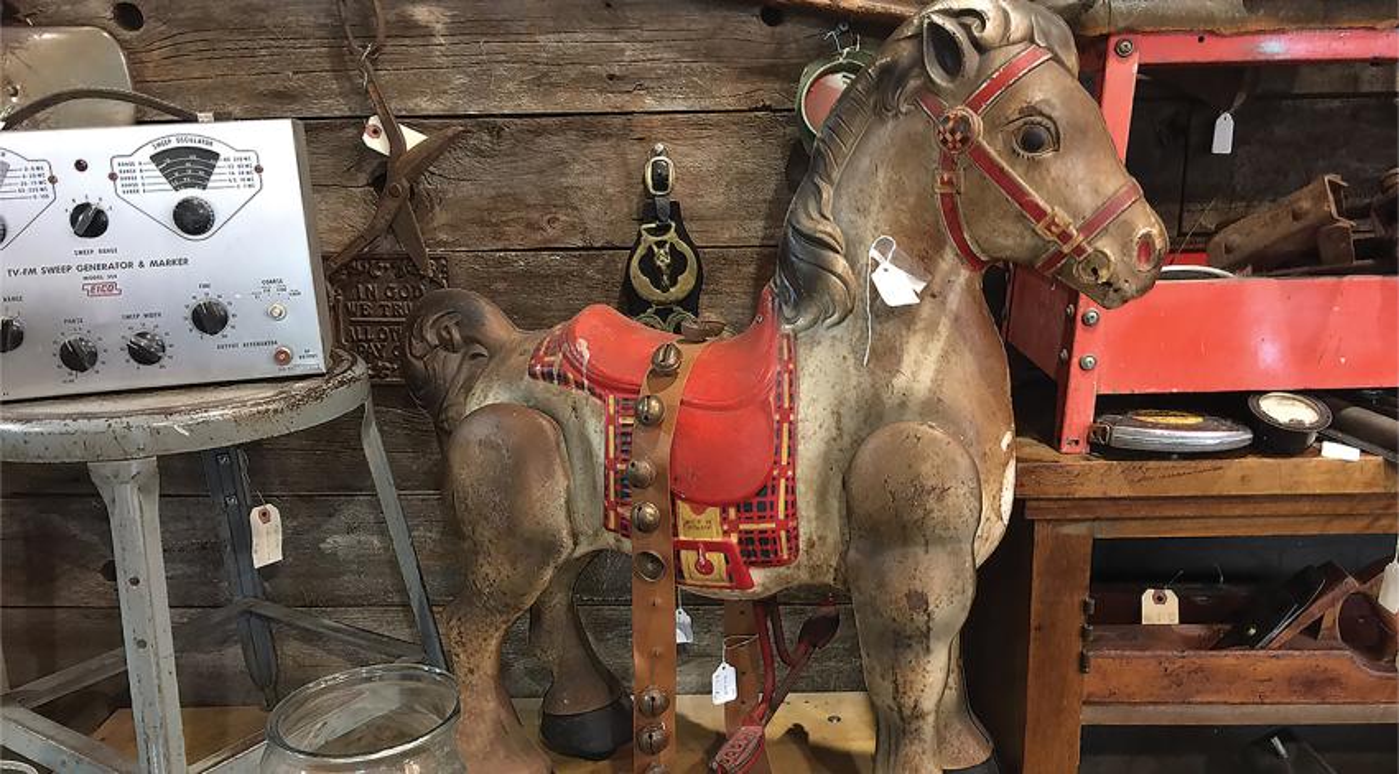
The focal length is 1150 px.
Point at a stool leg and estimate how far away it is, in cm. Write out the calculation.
Position in the image: (402, 537)
Edge pixels: (366, 399), (438, 666)
Apparent size = sqrt((438 - 366)**2 + (666 - 399)**2) = 277 px
Physical size ~ 28.0 cm
Depth = focal length * physical size / apparent size = 1150 * 28.0 / 277 = 116.2 cm
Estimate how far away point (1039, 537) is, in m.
1.040
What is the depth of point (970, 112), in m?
0.876
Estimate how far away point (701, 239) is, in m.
1.233
